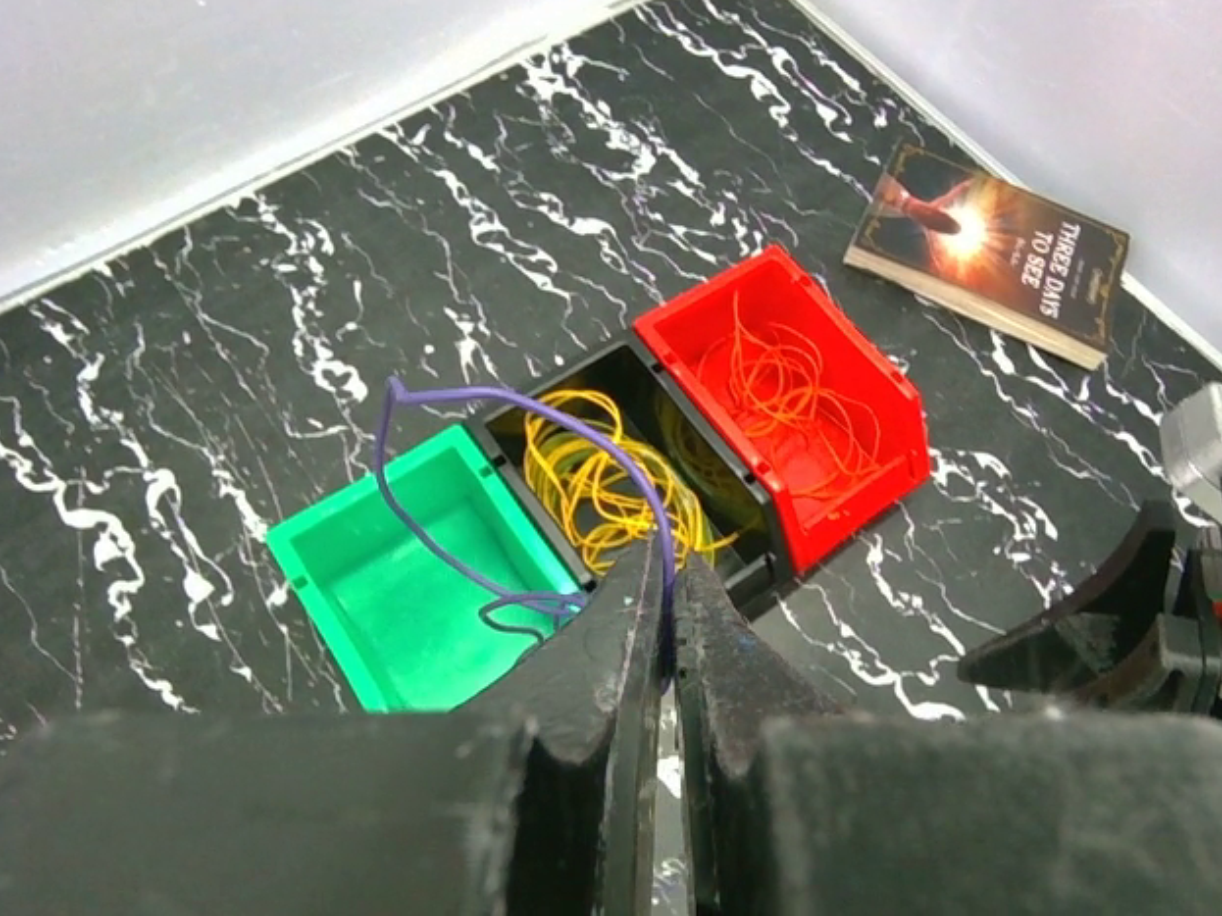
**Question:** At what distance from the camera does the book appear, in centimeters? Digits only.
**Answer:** 67.2

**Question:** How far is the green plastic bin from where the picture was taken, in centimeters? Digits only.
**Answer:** 51.3

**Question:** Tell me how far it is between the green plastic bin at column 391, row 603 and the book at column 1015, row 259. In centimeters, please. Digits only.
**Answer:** 53.0

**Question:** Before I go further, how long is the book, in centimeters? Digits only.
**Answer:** 20.7

